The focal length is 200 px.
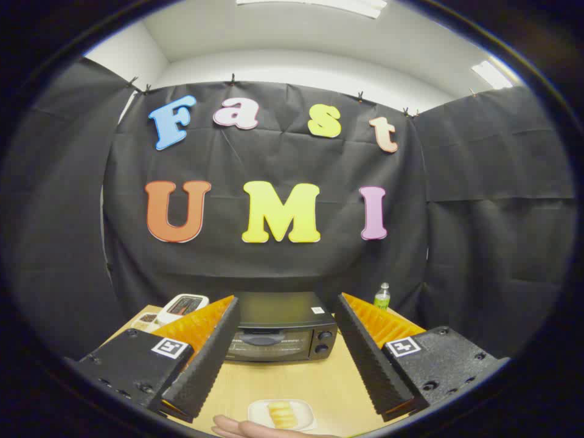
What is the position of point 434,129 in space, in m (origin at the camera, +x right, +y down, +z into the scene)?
(0.965, -0.708, 0.962)

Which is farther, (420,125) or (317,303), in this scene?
(420,125)

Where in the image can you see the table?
[283, 380]

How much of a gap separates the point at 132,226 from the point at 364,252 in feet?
3.662

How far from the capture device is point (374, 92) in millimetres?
1150

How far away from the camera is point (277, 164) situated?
0.937 m

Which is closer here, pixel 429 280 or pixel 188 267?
pixel 188 267

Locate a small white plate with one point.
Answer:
[259,410]

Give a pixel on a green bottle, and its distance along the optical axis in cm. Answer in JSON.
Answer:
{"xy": [382, 296], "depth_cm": 61.8}

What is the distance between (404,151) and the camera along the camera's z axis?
107.5 centimetres

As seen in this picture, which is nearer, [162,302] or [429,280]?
[162,302]

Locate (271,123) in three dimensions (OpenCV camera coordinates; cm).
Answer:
(-10.6, -58.8, 95.6)

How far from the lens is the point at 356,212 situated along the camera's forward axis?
0.949 m

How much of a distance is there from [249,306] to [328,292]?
47.6 cm

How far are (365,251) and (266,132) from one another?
0.855 metres

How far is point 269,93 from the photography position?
0.978 m

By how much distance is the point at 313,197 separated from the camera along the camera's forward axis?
3.089ft

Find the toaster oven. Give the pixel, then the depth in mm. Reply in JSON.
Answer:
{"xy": [278, 328], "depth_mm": 389}

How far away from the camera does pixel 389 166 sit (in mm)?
1037

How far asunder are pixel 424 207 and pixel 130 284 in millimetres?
1676

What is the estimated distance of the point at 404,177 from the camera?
104.2 centimetres
